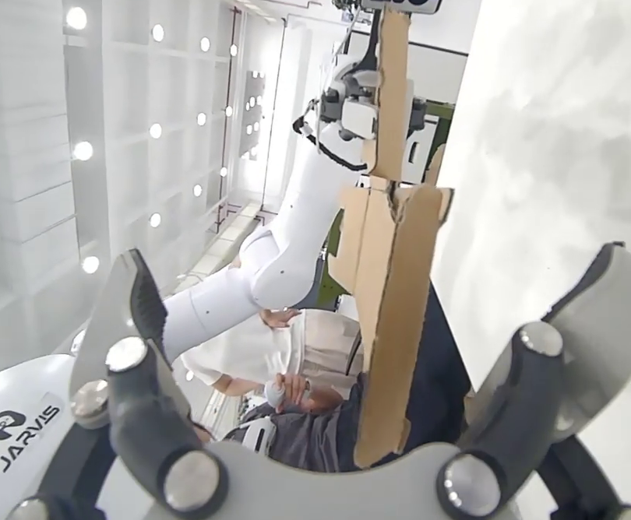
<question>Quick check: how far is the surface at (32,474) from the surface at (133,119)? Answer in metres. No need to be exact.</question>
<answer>approx 6.2 meters</answer>
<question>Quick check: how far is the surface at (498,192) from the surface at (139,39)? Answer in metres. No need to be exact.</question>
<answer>approx 6.4 meters</answer>
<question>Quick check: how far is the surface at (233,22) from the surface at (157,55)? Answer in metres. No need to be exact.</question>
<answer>approx 2.2 meters</answer>
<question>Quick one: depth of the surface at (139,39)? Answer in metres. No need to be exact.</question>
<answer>Depth: 5.2 meters.</answer>
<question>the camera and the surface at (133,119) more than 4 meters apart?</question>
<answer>yes</answer>
